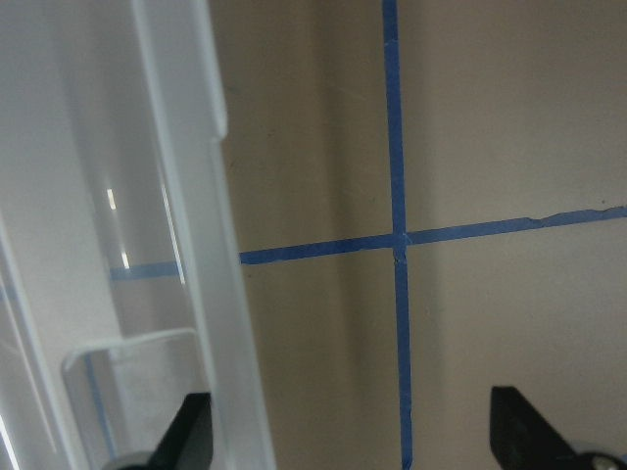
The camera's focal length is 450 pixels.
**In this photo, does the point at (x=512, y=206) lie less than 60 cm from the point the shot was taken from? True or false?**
true

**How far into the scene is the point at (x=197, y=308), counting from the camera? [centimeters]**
32.2 cm

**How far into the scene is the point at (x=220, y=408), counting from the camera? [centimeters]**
34.2 cm

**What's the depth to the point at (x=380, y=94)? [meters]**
0.307 m

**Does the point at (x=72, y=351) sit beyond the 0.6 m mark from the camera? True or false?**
false

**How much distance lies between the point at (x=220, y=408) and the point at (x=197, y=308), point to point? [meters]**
0.083 m

